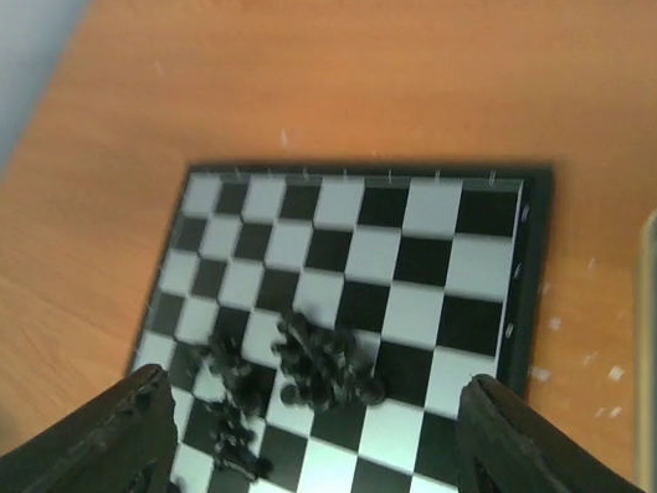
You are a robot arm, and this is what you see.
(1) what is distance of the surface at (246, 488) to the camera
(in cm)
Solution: 29.3
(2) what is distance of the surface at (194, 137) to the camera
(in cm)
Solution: 43.7
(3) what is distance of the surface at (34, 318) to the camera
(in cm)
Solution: 47.2
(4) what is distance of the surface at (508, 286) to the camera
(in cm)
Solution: 25.6
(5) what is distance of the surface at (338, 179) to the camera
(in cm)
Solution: 32.6
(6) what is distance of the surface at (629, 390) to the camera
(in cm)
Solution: 23.3
